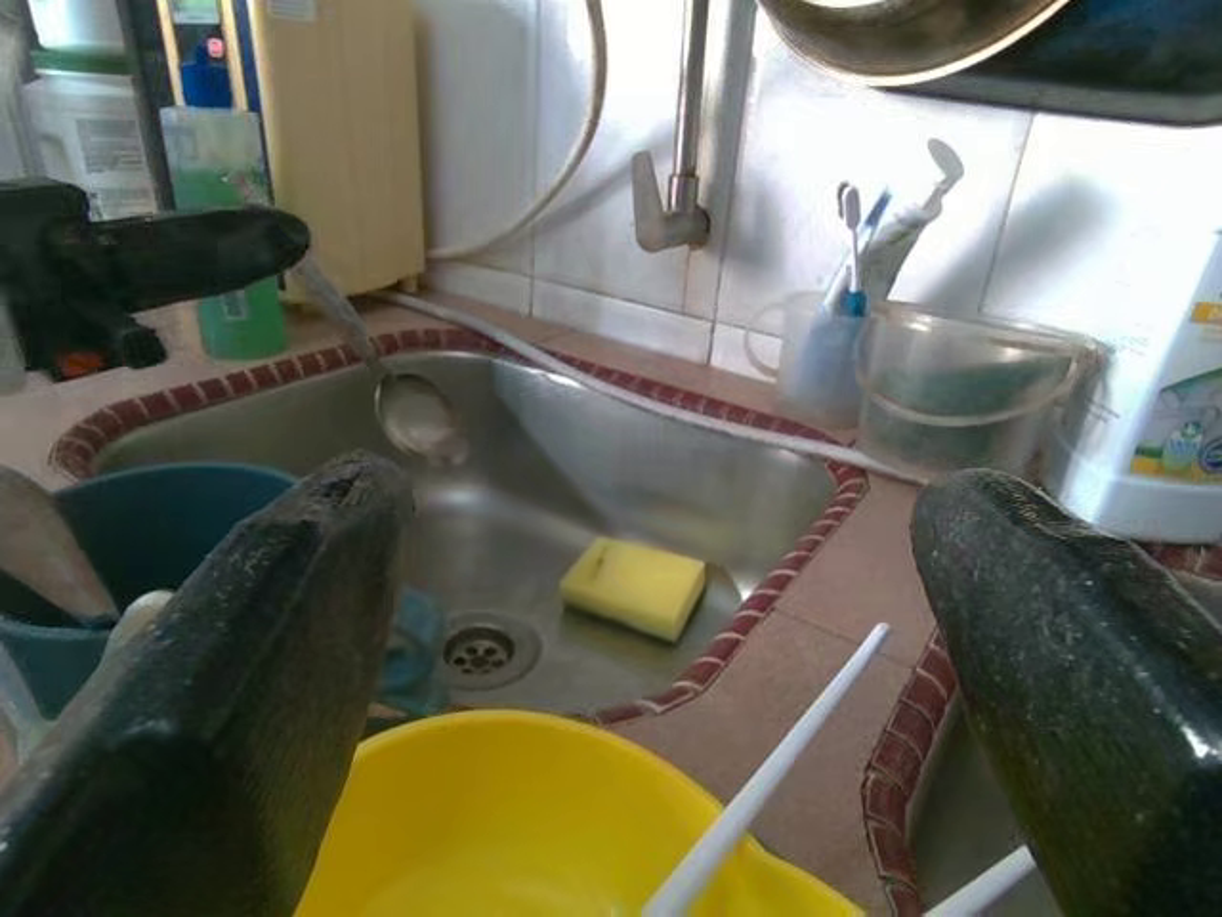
Length of the yellow sponge? Measure in inches. Return JSON.
Answer:
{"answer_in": 3.8}
Find which of the bowl at [482, 810] and the green soap bottle lies farther from the camera. Return JSON.
Answer:
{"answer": "green soap bottle"}
How far does the yellow sponge at [642, 587] sit from the green soap bottle at [214, 144]? Measure in inches. Return JSON.
Answer:
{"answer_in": 16.6}
